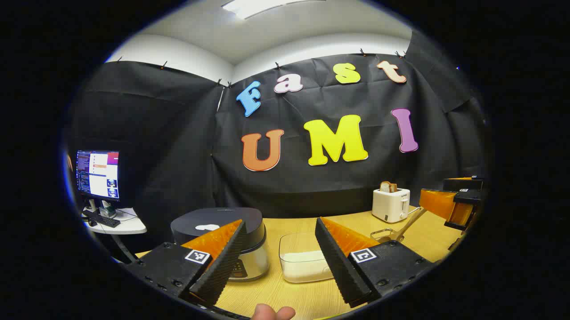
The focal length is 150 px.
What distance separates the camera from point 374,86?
2.045ft

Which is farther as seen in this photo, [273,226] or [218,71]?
[218,71]

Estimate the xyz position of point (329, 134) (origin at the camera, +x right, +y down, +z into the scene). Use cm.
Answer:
(24.7, -16.5, 73.3)

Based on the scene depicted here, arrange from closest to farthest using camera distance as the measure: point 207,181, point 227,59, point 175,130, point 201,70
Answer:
point 175,130, point 207,181, point 201,70, point 227,59

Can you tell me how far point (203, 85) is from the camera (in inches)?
36.92

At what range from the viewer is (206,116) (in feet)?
3.284

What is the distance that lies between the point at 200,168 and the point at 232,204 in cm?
38.9

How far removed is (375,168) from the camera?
2.062 ft

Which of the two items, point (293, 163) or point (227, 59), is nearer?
point (293, 163)

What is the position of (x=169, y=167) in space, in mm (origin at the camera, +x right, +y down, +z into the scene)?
(-772, 49, 724)

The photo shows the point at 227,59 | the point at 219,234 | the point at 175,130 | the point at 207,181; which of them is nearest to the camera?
the point at 219,234

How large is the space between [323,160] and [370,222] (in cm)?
45.0

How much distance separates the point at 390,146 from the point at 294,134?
564 millimetres

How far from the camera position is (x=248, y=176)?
2.924 ft

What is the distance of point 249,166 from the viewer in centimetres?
91.1

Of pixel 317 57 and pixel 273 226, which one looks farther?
pixel 317 57

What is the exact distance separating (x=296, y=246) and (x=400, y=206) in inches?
18.35

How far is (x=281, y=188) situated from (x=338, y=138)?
454mm

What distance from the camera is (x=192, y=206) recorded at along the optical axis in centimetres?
80.7

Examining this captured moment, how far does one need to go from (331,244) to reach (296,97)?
0.939 m

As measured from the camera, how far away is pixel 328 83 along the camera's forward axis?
29.77 inches

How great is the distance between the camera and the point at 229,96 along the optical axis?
111.7cm

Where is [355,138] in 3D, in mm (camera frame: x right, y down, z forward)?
(377, -141, 674)
